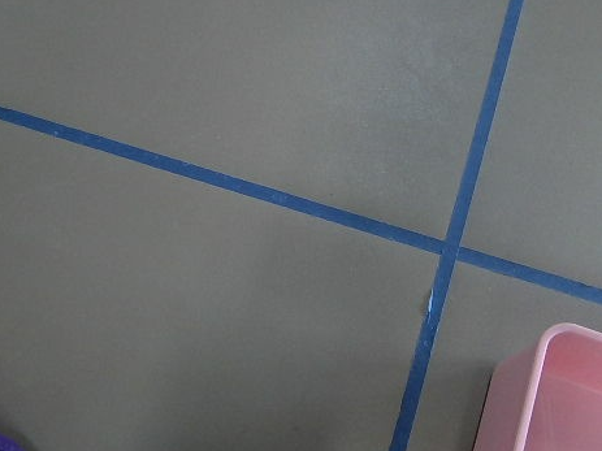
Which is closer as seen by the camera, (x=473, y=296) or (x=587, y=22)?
(x=473, y=296)

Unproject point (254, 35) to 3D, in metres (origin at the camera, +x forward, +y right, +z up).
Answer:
(0.453, -0.035, 0.144)

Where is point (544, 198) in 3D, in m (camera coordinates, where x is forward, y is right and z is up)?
(0.413, 0.168, 0.019)

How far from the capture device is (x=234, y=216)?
1.360 ft

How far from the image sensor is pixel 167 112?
0.437 metres

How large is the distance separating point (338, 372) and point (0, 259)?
0.786 ft

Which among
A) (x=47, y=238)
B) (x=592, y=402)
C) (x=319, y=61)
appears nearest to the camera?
(x=592, y=402)

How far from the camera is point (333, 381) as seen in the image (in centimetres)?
38.3

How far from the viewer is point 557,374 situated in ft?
1.222

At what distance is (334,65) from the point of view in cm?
44.5

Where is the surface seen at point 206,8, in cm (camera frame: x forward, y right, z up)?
(46.0, -7.3, 16.7)

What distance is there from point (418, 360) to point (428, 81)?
0.201 metres

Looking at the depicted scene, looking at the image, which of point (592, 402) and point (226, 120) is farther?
point (226, 120)

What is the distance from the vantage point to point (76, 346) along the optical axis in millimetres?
393

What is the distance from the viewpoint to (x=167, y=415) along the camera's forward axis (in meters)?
0.381

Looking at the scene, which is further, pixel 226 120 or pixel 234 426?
pixel 226 120

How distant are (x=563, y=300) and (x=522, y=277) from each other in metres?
0.030

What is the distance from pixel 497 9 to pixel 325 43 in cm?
13.4

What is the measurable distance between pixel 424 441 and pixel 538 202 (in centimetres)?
17.7

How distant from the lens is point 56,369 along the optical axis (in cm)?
39.0

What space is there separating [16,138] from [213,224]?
0.159 metres

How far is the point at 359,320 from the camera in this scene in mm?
393

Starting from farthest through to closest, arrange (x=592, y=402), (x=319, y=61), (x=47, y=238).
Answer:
(x=319, y=61), (x=47, y=238), (x=592, y=402)
